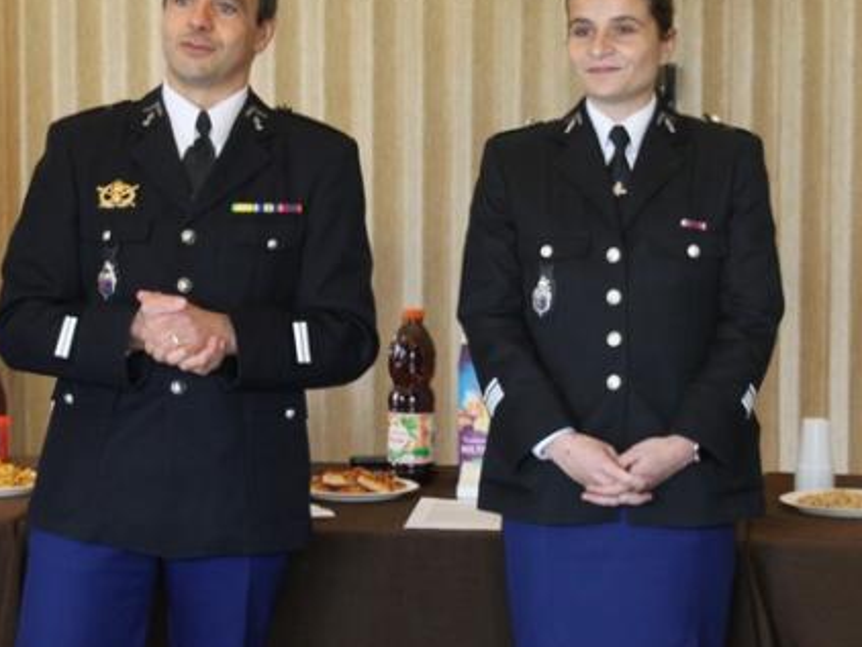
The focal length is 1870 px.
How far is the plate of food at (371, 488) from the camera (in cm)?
339.6
